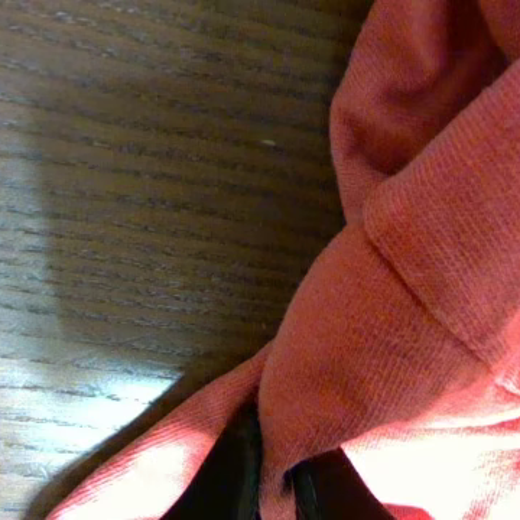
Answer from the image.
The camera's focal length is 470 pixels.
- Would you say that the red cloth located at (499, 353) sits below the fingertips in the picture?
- No.
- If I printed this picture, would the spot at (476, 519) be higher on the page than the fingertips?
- No.
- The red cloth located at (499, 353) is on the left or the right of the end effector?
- Right.
